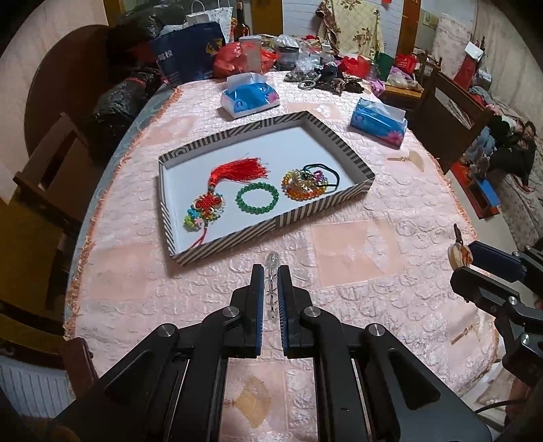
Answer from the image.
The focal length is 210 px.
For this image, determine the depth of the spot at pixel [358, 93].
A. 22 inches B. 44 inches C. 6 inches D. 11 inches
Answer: A
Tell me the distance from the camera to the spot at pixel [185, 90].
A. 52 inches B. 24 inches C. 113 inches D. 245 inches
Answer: B
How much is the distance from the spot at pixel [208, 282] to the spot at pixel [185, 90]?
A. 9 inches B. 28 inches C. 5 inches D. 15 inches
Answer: B
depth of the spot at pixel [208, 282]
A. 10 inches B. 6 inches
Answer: A
